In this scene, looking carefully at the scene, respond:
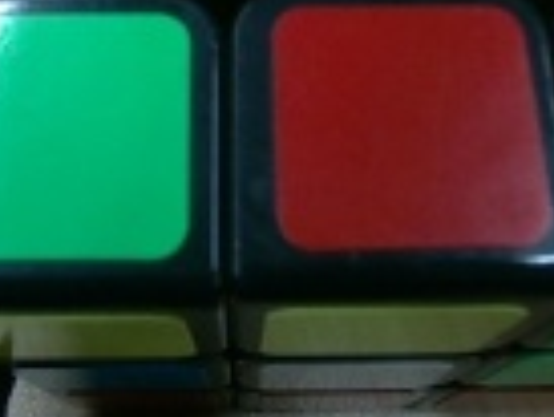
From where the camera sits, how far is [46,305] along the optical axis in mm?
48

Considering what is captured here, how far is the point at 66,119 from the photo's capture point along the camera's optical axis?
0.163 ft

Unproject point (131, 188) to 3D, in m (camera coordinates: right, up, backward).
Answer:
(-0.008, 0.001, -0.049)

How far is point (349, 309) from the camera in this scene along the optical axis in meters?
0.050

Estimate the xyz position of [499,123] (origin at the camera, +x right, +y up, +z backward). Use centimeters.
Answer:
(1.3, 0.5, -5.0)

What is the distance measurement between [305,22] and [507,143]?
0.014 meters

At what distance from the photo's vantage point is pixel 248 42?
5.1cm

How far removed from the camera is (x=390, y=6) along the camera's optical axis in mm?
52

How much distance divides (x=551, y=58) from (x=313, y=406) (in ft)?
0.172

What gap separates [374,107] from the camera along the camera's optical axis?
5.0 centimetres

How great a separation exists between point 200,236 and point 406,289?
11 mm

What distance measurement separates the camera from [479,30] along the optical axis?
5.2cm

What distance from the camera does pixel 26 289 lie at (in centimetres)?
4.7

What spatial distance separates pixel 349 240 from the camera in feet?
0.157

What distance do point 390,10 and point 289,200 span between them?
1.4 centimetres

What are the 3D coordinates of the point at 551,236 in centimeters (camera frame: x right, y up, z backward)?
(1.5, -0.1, -4.8)
